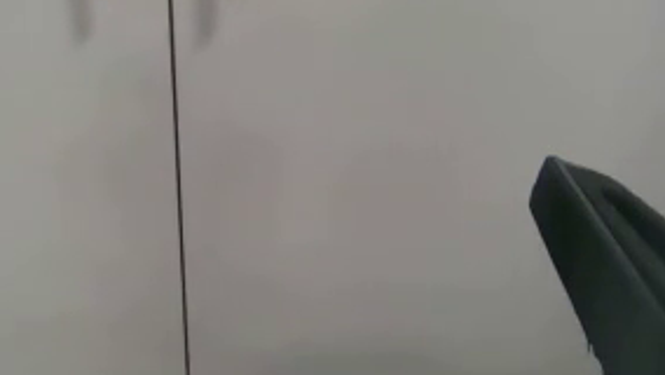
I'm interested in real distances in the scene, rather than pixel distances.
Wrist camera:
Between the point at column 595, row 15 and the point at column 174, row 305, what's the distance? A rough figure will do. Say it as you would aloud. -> fifteen inches
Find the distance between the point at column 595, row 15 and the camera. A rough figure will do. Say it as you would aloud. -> twenty inches
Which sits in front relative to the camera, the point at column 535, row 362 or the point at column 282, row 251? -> the point at column 282, row 251
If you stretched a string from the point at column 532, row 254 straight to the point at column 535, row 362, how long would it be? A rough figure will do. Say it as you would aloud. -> five inches
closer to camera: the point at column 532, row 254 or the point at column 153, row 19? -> the point at column 153, row 19
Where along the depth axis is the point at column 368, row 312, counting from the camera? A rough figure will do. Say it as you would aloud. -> twenty-six inches
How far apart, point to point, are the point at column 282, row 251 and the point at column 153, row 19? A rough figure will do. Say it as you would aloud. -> eight inches
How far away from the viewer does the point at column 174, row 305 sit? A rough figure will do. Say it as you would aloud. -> twenty-four inches
